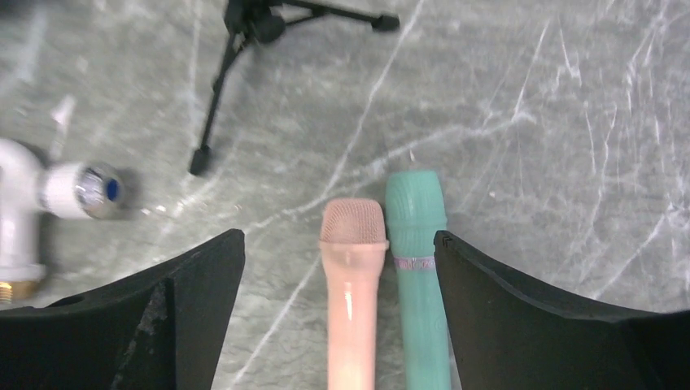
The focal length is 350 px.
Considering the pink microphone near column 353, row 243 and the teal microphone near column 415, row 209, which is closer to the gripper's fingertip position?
The pink microphone.
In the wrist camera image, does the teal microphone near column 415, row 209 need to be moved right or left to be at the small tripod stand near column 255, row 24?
Left.
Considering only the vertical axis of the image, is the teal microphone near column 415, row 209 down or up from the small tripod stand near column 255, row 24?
Down.
